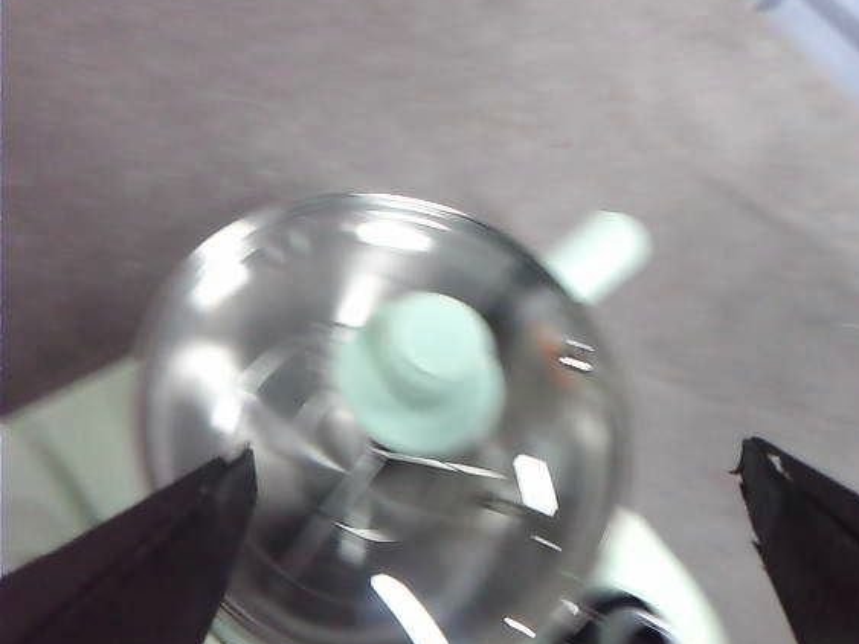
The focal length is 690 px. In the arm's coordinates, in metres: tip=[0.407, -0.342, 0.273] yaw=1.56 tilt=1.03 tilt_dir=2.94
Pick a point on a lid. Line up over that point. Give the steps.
Lid: at (341, 295)
Where the gripper would land: (403, 602)
Offset right in the image ≈ -0.032 m
Offset up in the image ≈ 0.098 m
Image right, in the arm's axes = (cos(yaw), sin(yaw)) = (cos(1.56), sin(1.56)) = (0.011, 1.000)
Image up, in the arm's axes = (-sin(yaw), cos(yaw)) = (-1.000, 0.011)
Move = offset right * image right + offset up * image up = -0.032 * (0.011, 1.000) + 0.098 * (-1.000, 0.011) = (-0.098, -0.031) m
Goal = tip + move = (0.407, -0.342) + (-0.098, -0.031) = (0.309, -0.373) m
Length of the move = sqrt((-0.098)^2 + (-0.031)^2) = 0.103 m
Lined up to begin with (within 0.02 m)? 0.103 >= 0.02, so no
